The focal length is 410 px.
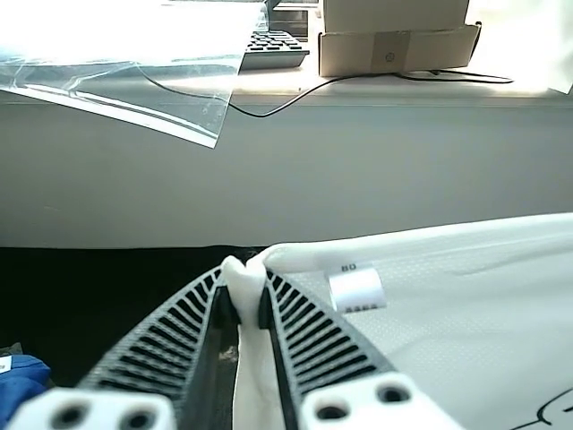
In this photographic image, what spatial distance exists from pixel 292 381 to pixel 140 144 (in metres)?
0.524

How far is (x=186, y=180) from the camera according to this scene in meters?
0.583

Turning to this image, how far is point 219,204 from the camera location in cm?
60.0

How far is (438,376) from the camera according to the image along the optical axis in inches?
5.94

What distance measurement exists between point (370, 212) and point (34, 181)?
19.22 inches

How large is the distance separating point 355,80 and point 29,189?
49.1 centimetres

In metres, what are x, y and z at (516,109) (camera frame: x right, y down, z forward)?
(0.287, -0.120, 0.491)

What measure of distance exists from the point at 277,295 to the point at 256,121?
42.7 cm

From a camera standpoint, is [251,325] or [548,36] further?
[548,36]

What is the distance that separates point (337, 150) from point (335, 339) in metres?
0.458

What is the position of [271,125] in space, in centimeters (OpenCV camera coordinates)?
(-0.7, -10.7, 52.1)

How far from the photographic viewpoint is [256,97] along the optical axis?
504 millimetres

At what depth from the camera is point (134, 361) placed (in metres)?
0.088

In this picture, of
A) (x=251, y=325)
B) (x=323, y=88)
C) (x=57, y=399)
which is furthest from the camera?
(x=323, y=88)

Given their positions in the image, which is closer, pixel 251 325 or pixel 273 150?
pixel 251 325

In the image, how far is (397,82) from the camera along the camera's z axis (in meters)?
0.508

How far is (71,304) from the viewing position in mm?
557

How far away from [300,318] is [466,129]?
482 mm

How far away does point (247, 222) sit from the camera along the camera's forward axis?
2.008ft

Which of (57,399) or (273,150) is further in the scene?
(273,150)

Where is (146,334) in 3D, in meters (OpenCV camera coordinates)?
(-0.031, 0.029, 0.096)

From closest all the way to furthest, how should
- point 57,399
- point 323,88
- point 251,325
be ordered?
point 57,399, point 251,325, point 323,88

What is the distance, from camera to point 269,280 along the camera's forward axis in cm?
12.3
